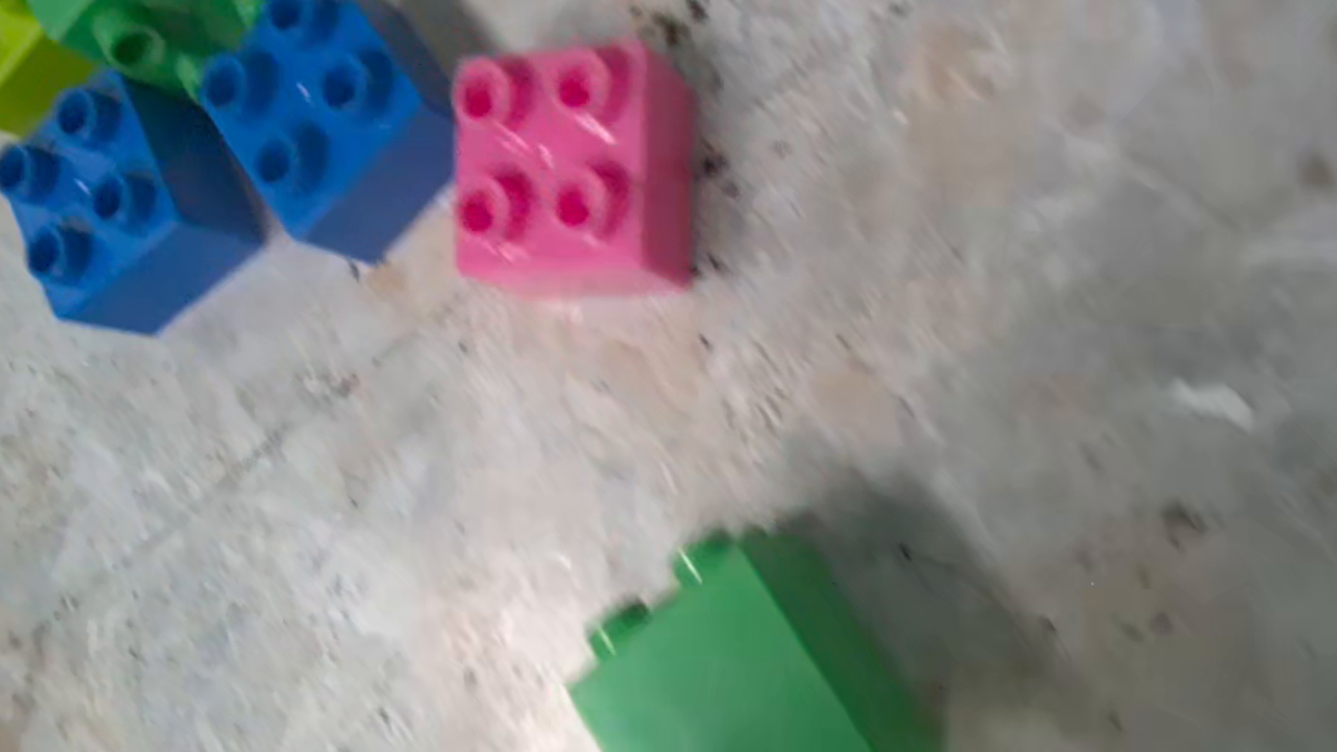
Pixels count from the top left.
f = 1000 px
[request] If the pink brick at (569, 122) were turned to face away from the blue brick at (122, 185), which way would it face in the image, left or right?
[reply] right
[request] Suppose the image is mirrored top-to-bottom; is the pink brick at (569, 122) then positioned higher in it than the green brick at (767, 737)?
[reply] no
[request] After a horizontal mirror of the image, is the green brick at (767, 737) found to the left or right of the lime brick at (3, 67)?
[reply] left
[request] If the photo were rotated 180 degrees, which side would the blue brick at (122, 185) end up on, left or right?
[reply] right
[request] If tape were laid horizontally from the left edge of the picture, which would it reach only using more tape, the green brick at (767, 737) or the lime brick at (3, 67)?
[reply] the green brick
